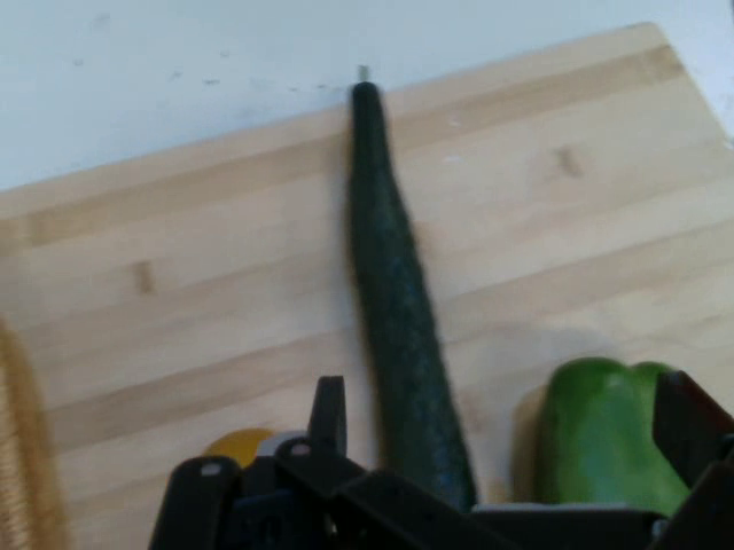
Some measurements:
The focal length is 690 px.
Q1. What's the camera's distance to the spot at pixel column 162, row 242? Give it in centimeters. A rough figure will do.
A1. 39

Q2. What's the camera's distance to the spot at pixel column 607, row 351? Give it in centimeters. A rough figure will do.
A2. 35

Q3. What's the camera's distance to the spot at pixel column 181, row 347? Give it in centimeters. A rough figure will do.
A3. 36

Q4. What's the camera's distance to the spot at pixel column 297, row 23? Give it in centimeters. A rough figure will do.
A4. 46

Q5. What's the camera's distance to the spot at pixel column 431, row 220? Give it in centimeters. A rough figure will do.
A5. 39

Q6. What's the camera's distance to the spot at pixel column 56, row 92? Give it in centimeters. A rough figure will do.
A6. 45

